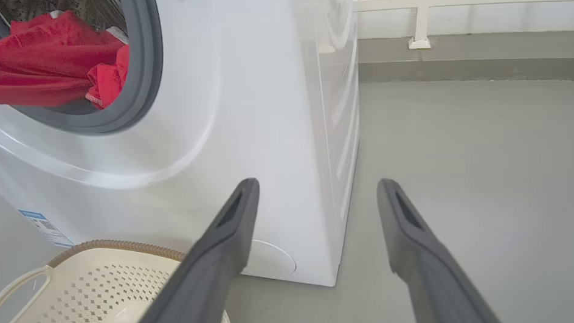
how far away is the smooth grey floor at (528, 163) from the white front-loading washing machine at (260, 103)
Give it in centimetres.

Just about 64.5 centimetres.

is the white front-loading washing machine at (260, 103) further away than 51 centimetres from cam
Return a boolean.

false

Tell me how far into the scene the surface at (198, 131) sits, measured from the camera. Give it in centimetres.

Close to 32.8 centimetres.

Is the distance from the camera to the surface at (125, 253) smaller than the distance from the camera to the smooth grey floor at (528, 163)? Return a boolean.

true

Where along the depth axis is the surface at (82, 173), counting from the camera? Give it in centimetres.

Its depth is about 44.0 centimetres.

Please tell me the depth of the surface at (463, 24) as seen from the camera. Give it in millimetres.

The depth is 1035 millimetres.

